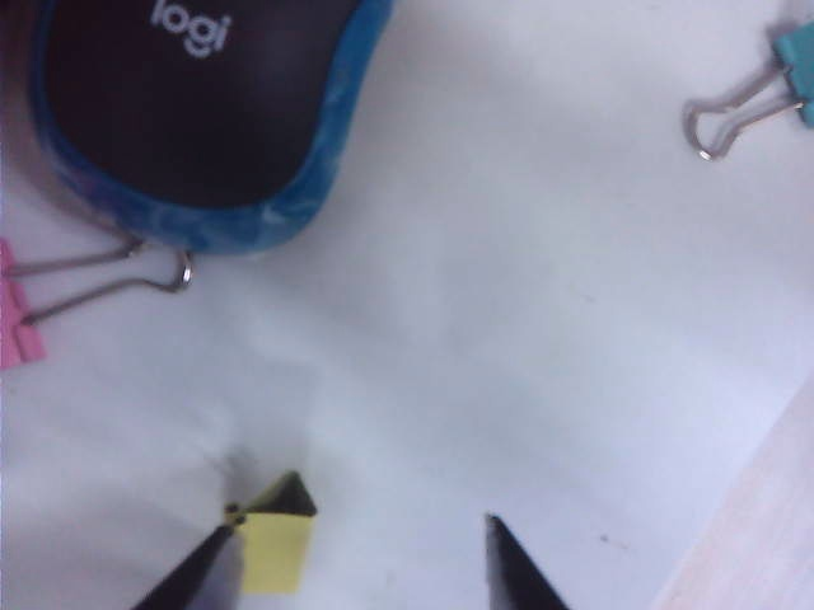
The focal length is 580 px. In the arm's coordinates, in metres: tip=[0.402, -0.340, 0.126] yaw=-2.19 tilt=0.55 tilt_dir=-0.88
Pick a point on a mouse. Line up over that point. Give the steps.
Mouse: pixel (191, 115)
Where the gripper would land: (349, 473)
Gap right in the picture ≈ -0.029 m
Gap up in the picture ≈ 0.068 m
Picture right, in the arm's axes = (cos(yaw), sin(yaw)) = (cos(-2.19), sin(-2.19)) = (-0.580, -0.814)
Picture up, in the arm's axes = (-sin(yaw), cos(yaw)) = (0.814, -0.580)
Move = gap right * picture right + gap up * picture up = -0.029 * (-0.580, -0.814) + 0.068 * (0.814, -0.580) = (0.072, -0.016) m
Goal = tip + move = (0.402, -0.340) + (0.072, -0.016) = (0.474, -0.356) m
Length of the move = sqrt(0.072^2 + (-0.016)^2) = 0.074 m
Lined up already (within 0.02 m)? 0.074 >= 0.02, so no
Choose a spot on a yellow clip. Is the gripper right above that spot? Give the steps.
Yellow clip: pixel (275, 540)
Where the gripper would land: (349, 473)
Gap right in the picture ≈ -0.015 m
Gap up in the picture ≈ -0.005 m
Picture right, in the arm's axes = (cos(yaw), sin(yaw)) = (cos(-2.19), sin(-2.19)) = (-0.580, -0.814)
Picture up, in the arm's axes = (-sin(yaw), cos(yaw)) = (0.814, -0.580)
Move = gap right * picture right + gap up * picture up = -0.015 * (-0.580, -0.814) + (-0.005) * (0.814, -0.580) = (0.005, 0.015) m
Goal = tip + move = (0.402, -0.340) + (0.005, 0.015) = (0.407, -0.325) m
Length of the move = sqrt(0.005^2 + 0.015^2) = 0.016 m
Lined up (within 0.02 m)? 0.016 < 0.02, so yes
